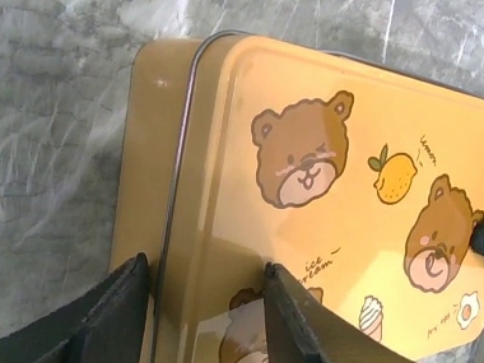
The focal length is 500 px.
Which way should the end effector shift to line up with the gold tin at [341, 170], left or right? Right.
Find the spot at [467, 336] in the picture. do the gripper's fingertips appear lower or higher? Higher.
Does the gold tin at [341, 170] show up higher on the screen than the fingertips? Yes.
